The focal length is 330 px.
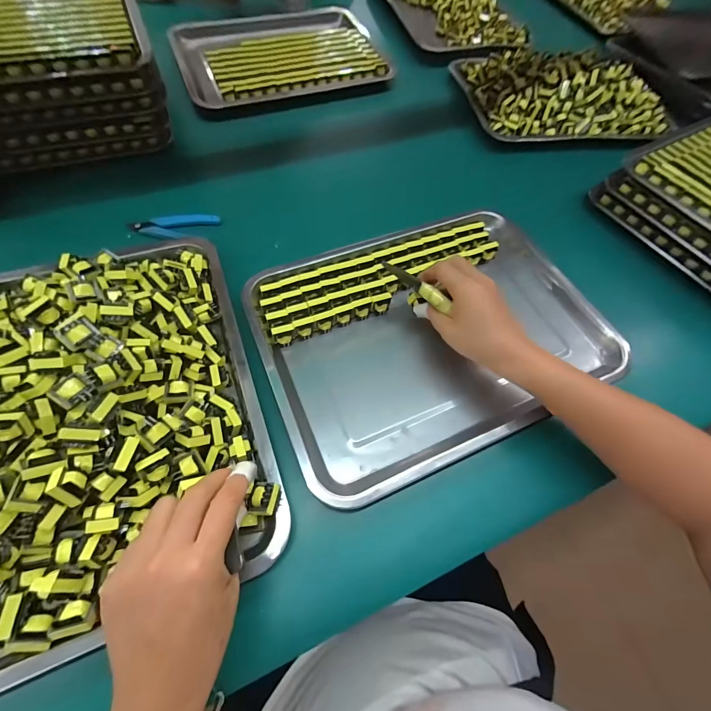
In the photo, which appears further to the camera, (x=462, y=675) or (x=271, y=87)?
(x=271, y=87)

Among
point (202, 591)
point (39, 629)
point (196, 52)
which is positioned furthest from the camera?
point (196, 52)

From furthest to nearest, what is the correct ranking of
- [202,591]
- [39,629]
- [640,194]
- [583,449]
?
1. [640,194]
2. [583,449]
3. [39,629]
4. [202,591]

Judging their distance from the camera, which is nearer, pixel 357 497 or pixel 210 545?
pixel 210 545

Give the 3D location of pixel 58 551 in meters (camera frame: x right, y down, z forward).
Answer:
(-0.217, 0.143, 0.241)

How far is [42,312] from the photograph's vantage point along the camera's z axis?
11.30 inches

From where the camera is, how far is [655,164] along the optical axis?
0.47 metres

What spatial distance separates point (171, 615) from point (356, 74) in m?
0.85

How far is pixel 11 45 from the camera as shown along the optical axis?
1.372 feet

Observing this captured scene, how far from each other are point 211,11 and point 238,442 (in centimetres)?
104.1

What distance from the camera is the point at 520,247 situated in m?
0.48

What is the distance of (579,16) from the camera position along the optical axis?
2.852ft

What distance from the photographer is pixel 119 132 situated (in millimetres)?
493

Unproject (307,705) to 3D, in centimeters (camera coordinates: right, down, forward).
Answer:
(-4.6, 33.6, 31.7)

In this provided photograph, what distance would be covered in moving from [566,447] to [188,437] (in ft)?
1.13

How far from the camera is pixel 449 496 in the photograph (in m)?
0.31

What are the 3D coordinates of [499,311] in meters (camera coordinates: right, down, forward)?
(0.139, -0.042, 0.318)

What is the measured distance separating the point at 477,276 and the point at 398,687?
1.297ft

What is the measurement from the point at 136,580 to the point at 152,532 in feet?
0.09

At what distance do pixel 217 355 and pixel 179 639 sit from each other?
0.775ft

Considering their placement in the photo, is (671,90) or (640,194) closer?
(640,194)

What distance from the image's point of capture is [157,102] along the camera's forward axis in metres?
0.49

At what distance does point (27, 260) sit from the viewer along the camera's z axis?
0.53 meters
